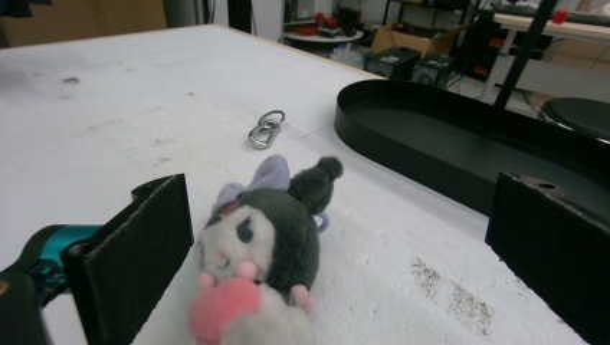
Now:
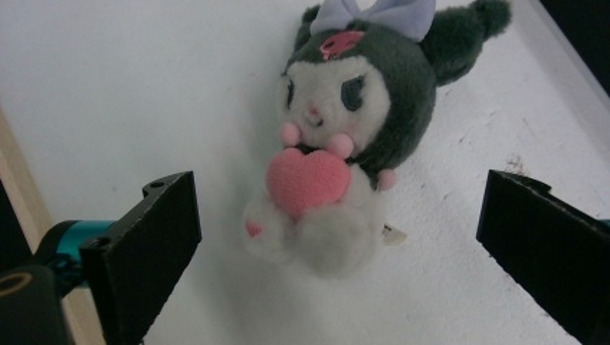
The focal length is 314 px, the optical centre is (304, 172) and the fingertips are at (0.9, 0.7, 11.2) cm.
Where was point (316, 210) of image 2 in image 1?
[231, 322]
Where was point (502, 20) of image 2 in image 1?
[337, 167]
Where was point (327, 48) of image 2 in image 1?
[224, 212]
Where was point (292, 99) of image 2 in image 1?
[204, 255]
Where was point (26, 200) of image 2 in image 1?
out of view
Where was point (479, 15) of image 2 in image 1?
[321, 167]
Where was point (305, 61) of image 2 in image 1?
[209, 226]
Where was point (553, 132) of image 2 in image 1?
[434, 234]
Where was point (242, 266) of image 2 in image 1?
out of view
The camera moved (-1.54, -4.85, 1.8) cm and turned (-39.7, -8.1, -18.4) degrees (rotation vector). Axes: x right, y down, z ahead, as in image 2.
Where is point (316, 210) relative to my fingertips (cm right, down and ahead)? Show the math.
Match in image 1: (231, 322)
Lens distortion: small
Without the rotation = (231, 322) rotated by (39.7, 8.1, 18.4) degrees = (274, 74)
Shift in y = 74 - 210 = -136 px
Pixels from centre = 74 - 172 = -98 px
Depth = (focal length * move down - pixels from centre * move ahead) / shift = (314 * (-4.85) - (-98) * 1.8) / (-136) = (-1522.9 - (-176.4)) / (-136) = -1346.5 / (-136) = 9.9 cm
Right of the camera = (x - centre x) * depth / focal length = (316 - 304) * 9.9 / 314 = 0.4 cm
Down from the camera = (y - centre y) * depth / focal length = (210 - 172) * 9.9 / 314 = 1.2 cm
Offset = (right, down, depth) - fingertips = (0.4, 1.2, 9.9) - (0.9, 0.7, 11.2) = (-0.5, 0.5, -1.3) cm
Between the fingers? yes
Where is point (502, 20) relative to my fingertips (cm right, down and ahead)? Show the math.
Match in image 1: (337, 167)
Lens distortion: small
Without the rotation = (337, 167) rotated by (39.7, 8.1, 18.4) degrees = (445, -71)
Shift in y = -71 - 20 = -91 px
Pixels from centre = -71 - 172 = -243 px
Depth = (focal length * move down - pixels from centre * move ahead) / shift = (314 * (-4.85) - (-243) * 1.8) / (-91) = (-1522.9 - (-437.4)) / (-91) = -1085.5 / (-91) = 11.9 cm
Right of the camera = (x - centre x) * depth / focal length = (502 - 304) * 11.9 / 314 = 7.5 cm
Down from the camera = (y - centre y) * depth / focal length = (20 - 172) * 11.9 / 314 = -5.8 cm
Offset = (right, down, depth) - fingertips = (7.5, -5.8, 11.9) - (0.9, 0.7, 11.2) = (6.6, -6.5, 0.7) cm
Between the fingers? no
